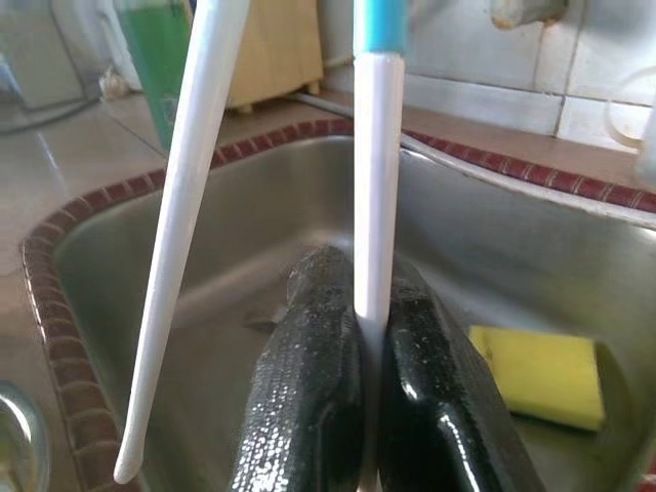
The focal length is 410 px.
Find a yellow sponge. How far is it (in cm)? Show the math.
Location: (545, 374)
Edges: (532, 415), (541, 333)
Apparent span = sqrt((541 - 532)^2 + (415 - 333)^2) = 82 px
Real span ≈ 6.8 cm
Depth = focal length * real span / apparent span = 410 * 6.8 / 82 = 34.0 cm
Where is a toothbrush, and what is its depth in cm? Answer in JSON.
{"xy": [219, 21], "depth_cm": 6.2}
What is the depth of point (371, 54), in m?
0.06
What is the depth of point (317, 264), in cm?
8.3
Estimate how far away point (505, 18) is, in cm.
30.0
